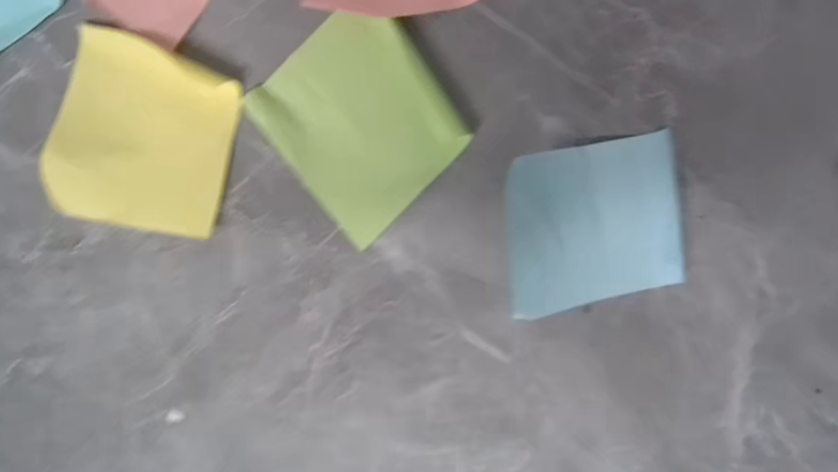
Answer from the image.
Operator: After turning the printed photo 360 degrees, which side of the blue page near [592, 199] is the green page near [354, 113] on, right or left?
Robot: Left.
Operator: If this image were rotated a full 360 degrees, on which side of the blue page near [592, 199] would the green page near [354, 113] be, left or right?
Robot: Left.
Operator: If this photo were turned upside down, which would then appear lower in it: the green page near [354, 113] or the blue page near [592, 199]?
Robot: The green page.
